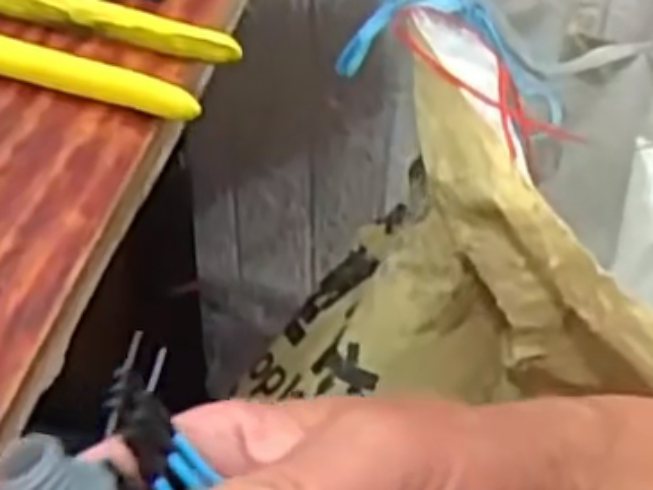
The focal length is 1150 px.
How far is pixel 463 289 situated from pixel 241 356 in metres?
0.550

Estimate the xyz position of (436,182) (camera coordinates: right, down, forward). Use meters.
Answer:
(0.055, -0.031, 0.585)

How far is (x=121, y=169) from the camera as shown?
1.349 feet

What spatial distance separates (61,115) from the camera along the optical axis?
1.419 feet

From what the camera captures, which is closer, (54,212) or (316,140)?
(54,212)

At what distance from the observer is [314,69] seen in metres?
1.030

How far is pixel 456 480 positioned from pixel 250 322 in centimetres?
100.1

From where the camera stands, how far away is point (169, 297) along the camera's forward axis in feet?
3.693

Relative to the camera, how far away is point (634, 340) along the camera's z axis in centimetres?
49.7

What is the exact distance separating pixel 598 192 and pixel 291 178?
1.554ft

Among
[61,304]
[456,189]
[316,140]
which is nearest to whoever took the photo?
[61,304]

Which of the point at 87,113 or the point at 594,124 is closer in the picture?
the point at 87,113

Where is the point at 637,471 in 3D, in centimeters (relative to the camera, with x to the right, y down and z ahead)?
(8.0, 5.9, 30.2)

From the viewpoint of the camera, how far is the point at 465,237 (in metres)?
0.585

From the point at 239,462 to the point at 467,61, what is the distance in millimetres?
406

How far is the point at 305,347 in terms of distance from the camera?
33.56 inches

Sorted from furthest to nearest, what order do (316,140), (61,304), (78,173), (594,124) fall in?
(316,140) > (594,124) > (78,173) > (61,304)

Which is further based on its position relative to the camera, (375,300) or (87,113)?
(375,300)

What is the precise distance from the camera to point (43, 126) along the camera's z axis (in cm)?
42.8

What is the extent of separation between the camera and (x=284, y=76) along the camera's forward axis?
3.383ft

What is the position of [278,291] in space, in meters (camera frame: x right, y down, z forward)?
(-0.051, 0.050, 1.236)

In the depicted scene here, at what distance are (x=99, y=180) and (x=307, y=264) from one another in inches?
31.58

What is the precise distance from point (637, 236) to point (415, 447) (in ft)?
1.502
